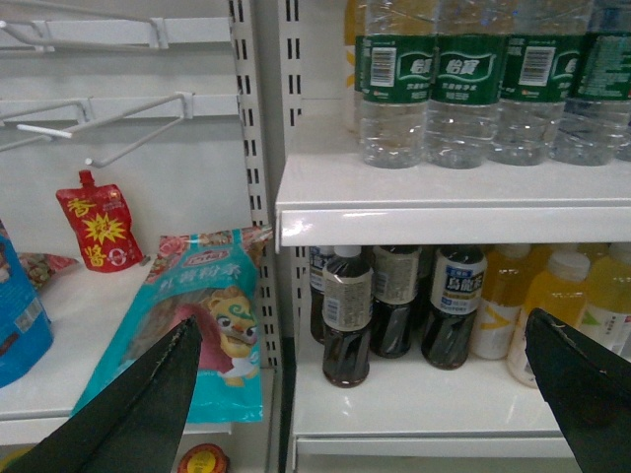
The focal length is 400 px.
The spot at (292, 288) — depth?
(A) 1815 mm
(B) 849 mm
B
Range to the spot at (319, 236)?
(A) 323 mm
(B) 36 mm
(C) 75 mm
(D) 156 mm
A
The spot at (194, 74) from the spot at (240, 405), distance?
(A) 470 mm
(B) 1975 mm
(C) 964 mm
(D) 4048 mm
A
